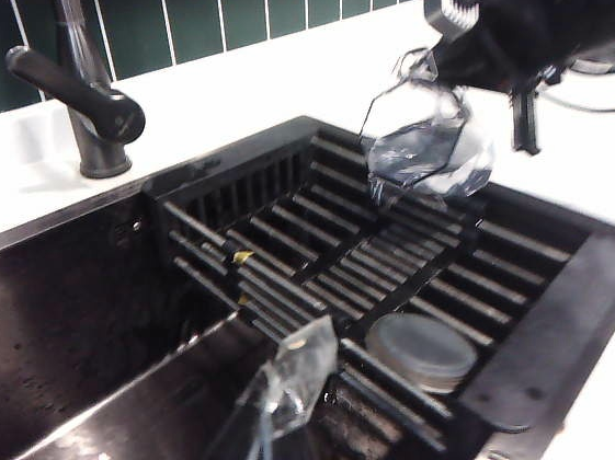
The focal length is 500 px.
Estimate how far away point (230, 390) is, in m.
0.51
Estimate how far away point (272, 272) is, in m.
0.37
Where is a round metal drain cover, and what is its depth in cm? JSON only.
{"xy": [420, 348], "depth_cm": 36.2}
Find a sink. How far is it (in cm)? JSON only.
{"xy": [330, 253], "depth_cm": 48.8}
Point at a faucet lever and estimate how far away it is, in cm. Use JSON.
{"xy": [72, 93], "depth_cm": 38.2}
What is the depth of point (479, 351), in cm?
38.0
